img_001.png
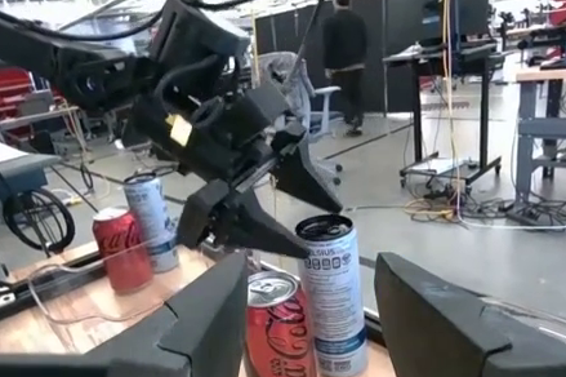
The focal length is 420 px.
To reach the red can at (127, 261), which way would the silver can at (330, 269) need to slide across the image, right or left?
left
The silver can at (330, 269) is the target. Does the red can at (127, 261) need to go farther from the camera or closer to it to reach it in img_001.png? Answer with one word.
closer
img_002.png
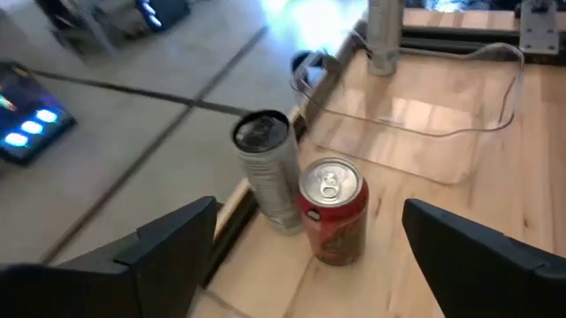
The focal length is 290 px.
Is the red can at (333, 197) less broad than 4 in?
yes
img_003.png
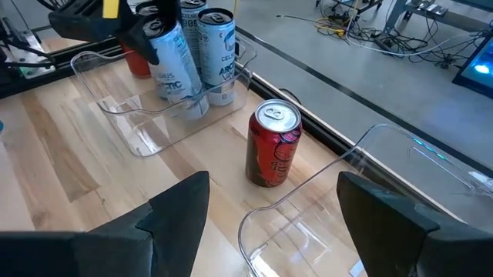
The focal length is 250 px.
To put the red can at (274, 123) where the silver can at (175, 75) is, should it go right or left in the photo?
left
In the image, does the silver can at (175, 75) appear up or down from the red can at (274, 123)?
up
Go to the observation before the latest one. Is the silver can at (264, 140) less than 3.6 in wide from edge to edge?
yes
